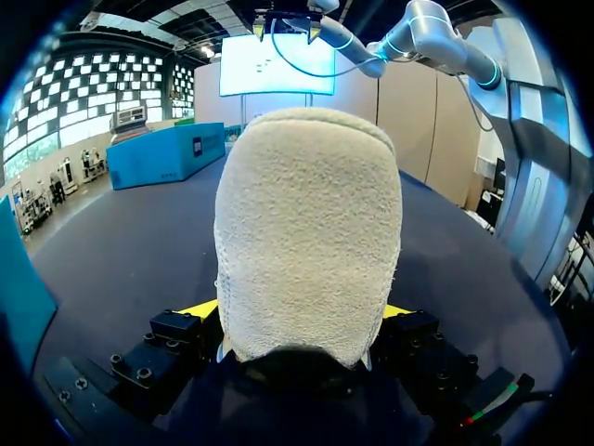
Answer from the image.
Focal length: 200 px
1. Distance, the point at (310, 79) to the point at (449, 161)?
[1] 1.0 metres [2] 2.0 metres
[2]
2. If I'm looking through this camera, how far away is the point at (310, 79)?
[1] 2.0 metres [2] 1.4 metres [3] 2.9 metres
[2]
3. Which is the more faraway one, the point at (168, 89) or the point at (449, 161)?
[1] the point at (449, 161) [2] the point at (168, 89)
[2]
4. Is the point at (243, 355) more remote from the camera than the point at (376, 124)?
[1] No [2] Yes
[1]
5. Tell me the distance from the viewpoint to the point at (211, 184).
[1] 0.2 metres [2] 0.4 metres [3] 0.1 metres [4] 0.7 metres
[2]
